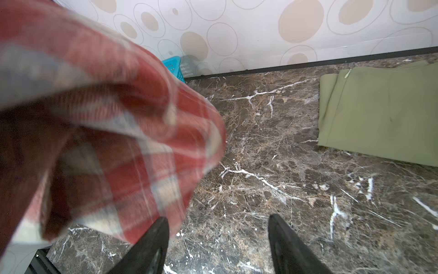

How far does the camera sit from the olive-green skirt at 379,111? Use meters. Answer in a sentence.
The camera is 0.312 m from the olive-green skirt at 379,111.
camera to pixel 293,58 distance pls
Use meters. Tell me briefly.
Close to 0.474 m.
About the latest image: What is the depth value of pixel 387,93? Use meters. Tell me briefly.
0.307 m.
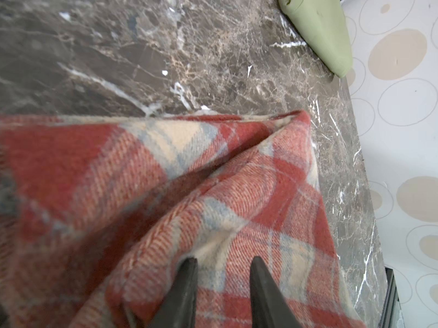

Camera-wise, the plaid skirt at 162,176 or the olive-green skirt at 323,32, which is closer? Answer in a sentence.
It looks like the plaid skirt is nearer.
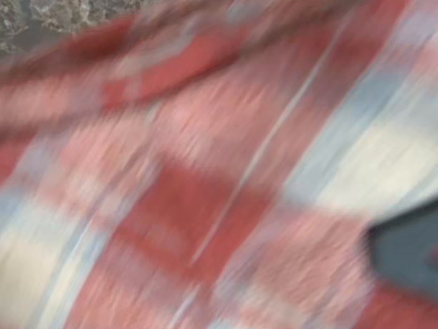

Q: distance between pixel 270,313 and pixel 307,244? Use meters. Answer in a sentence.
I'd say 0.027 m.
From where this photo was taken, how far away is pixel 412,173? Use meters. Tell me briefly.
About 0.163 m from the camera.
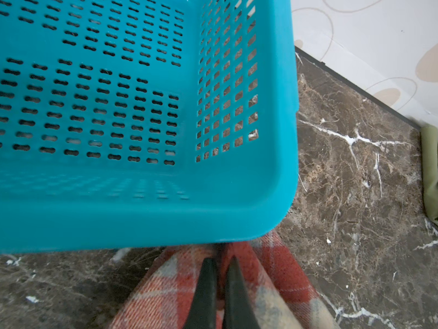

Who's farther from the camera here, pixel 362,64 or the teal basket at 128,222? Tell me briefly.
Probably pixel 362,64.
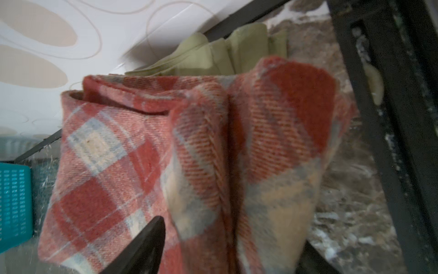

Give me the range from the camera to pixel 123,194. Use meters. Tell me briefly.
Roughly 0.146 m from the viewpoint.
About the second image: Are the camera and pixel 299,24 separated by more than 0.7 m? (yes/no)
No
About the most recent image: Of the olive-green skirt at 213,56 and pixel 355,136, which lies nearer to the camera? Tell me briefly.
Pixel 355,136, by the look of it.
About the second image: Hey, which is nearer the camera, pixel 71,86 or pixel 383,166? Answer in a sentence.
Pixel 71,86 is closer to the camera.
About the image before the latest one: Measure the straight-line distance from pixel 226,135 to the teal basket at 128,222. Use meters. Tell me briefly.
Best guess: 0.091 m.
